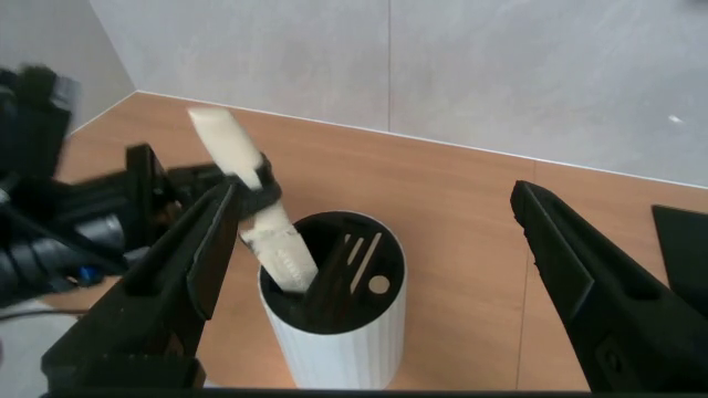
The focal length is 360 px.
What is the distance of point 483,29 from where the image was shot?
0.578 m

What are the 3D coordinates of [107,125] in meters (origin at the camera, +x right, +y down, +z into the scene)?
(-0.653, -0.198, 0.958)

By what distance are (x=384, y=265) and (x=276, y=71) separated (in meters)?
0.603

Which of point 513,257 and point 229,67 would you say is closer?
point 513,257

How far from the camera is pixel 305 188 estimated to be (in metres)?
0.746

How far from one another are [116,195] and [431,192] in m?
0.544

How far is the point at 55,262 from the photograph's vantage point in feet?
0.878

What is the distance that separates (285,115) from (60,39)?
552 mm

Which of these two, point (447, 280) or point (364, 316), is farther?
point (447, 280)

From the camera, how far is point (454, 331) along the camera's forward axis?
1.658 ft

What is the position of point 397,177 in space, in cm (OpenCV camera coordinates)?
(9.3, -4.5, 74.4)

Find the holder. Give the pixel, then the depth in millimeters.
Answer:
(331, 325), 328 millimeters

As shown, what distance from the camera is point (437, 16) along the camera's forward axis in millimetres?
591

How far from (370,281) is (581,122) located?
0.514 metres

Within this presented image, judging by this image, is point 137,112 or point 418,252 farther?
point 137,112

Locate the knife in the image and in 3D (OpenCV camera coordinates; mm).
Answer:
(271, 239), at (-68, 34, 303)

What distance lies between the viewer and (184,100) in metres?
0.991

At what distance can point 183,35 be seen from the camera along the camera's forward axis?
83.4cm

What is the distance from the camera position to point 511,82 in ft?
2.029
